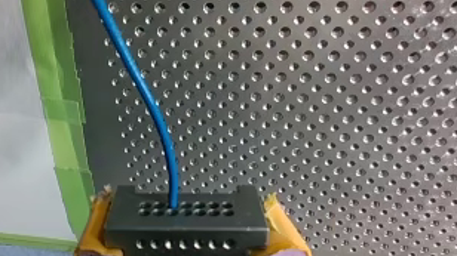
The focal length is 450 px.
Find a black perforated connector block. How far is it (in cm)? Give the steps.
Position in the image: (215, 228)
Opposite edges: (106, 222), (264, 222)
Size in pixels = 264 - 106 = 158 px
Physical size ≈ 4.0 cm
Distance = focal length * physical size / size in pixels = 450 * 4.0 / 158 = 11.4 cm
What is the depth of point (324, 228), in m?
0.48
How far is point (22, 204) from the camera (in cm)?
55.8
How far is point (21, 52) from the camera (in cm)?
41.9
